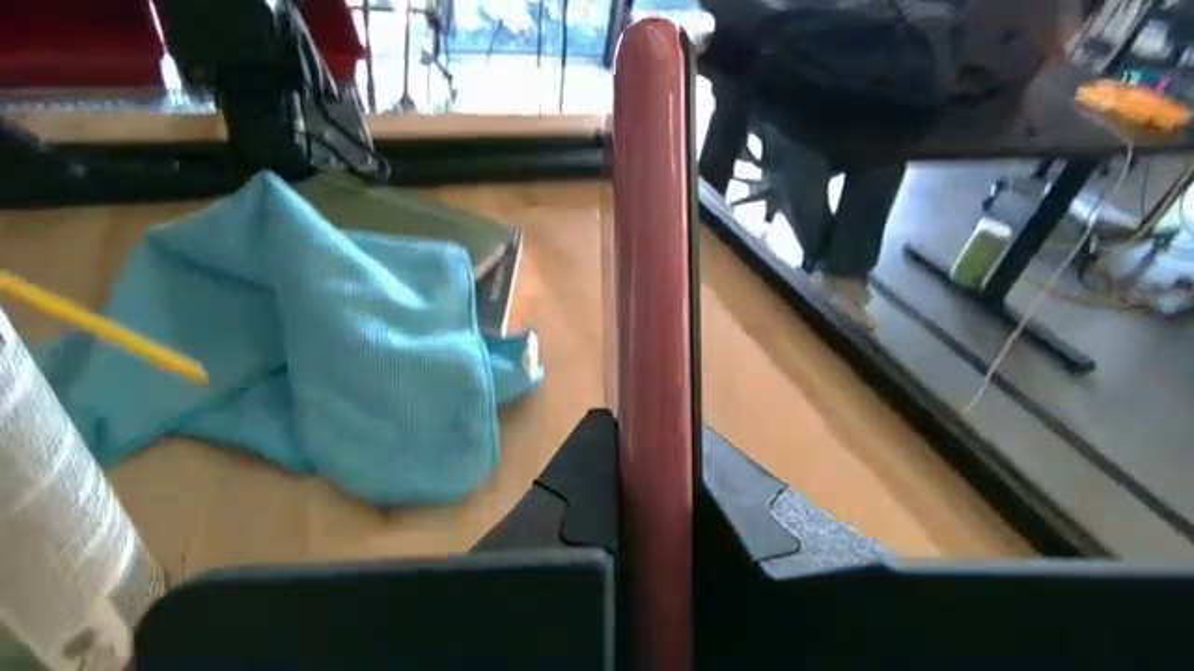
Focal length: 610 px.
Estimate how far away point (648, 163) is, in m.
0.08
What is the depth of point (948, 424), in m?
0.38
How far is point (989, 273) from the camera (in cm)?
212.1
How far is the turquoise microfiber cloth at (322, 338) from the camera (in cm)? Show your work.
Physical size ~ 23.7 cm
Edges: (108, 306), (539, 371)
Size in the image = sqrt((539 - 108)**2 + (371 - 306)**2) = 436 px
Distance from the camera = focal length * physical size / size in the image = 610 * 23.7 / 436 = 33.2 cm
